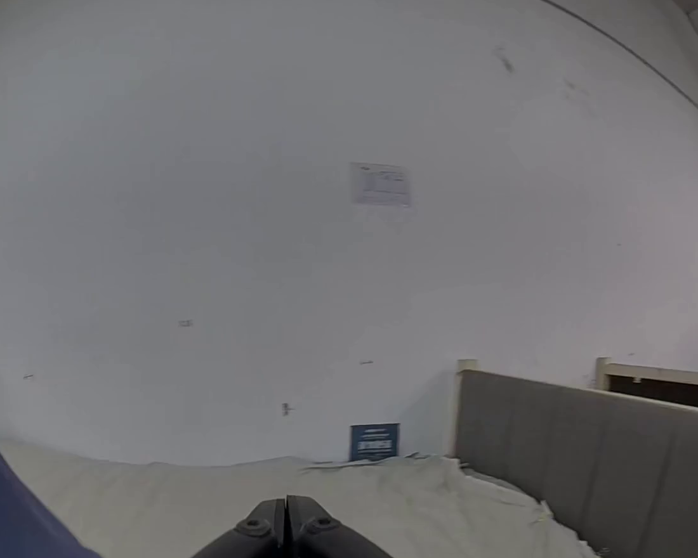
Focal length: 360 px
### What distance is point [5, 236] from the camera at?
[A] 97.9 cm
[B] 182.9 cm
[A]

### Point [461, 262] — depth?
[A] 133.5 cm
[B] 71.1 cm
[A]

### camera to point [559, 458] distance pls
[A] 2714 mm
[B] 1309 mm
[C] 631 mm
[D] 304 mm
[C]

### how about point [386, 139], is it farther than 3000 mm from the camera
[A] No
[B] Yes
[A]

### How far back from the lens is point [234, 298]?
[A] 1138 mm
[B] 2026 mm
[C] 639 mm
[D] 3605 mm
[A]

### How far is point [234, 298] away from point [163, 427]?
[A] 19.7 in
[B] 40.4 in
[A]

